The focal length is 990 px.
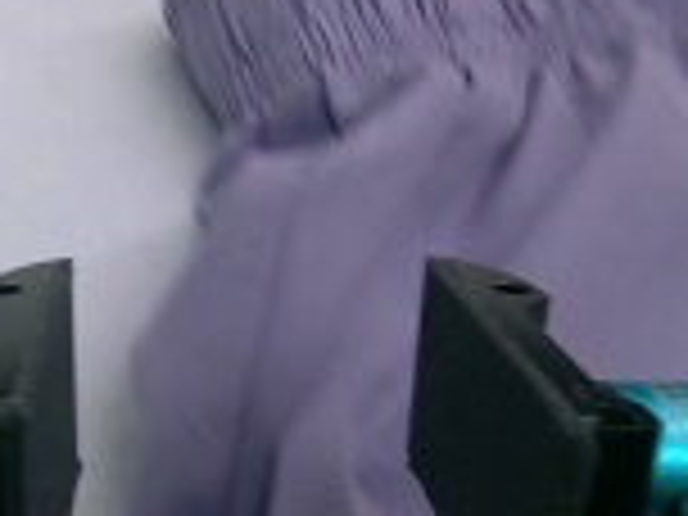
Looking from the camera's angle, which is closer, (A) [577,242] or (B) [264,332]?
(B) [264,332]

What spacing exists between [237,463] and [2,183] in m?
0.065

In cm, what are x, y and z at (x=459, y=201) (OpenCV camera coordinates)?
(1.9, -0.9, 17.8)

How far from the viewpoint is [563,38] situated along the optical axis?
0.218 meters

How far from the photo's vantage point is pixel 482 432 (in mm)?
93

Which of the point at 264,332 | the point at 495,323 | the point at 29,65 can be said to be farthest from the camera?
the point at 29,65

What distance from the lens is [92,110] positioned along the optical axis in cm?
16.6

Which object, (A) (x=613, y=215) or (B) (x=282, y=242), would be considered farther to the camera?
(A) (x=613, y=215)

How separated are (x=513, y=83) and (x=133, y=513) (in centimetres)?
12.7

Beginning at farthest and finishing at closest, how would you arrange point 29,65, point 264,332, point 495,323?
point 29,65
point 264,332
point 495,323

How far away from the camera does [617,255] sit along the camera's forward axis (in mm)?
178

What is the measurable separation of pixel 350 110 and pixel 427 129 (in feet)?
0.047

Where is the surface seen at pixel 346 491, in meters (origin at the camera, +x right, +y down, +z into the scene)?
(0.000, 0.027, 0.115)

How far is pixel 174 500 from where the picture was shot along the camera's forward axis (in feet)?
0.354

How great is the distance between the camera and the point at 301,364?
0.438 feet

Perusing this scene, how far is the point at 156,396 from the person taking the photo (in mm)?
120

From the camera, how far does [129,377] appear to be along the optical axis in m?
0.123

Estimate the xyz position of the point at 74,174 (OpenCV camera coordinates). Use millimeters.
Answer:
(-44, -14, 156)

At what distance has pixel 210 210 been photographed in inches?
6.07

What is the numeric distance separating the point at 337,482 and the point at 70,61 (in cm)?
9.7

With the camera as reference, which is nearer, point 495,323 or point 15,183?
point 495,323

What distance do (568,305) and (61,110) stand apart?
9.0 cm

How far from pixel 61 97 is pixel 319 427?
0.080m
